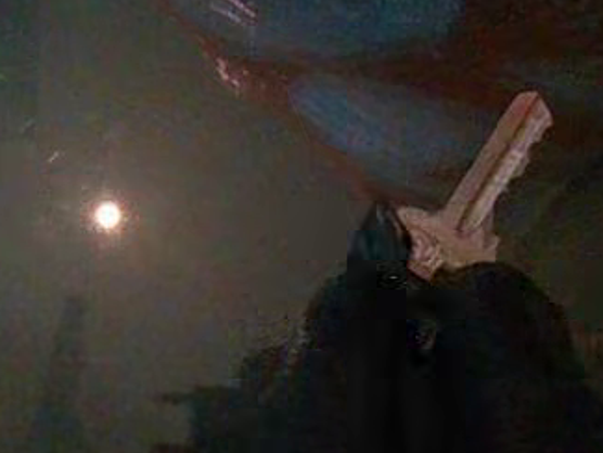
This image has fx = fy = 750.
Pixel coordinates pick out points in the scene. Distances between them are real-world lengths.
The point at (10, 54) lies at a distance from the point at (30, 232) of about 2.9 cm.
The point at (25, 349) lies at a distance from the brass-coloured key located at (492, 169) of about 7.3 cm.
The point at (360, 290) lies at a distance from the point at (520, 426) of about 3.4 cm.
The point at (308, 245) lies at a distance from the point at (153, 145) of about 3.0 cm.
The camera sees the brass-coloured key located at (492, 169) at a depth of 11.0 cm.
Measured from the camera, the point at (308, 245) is 11.0 cm away.
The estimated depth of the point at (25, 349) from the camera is 11.1 cm.
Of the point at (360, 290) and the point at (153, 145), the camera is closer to the point at (360, 290).
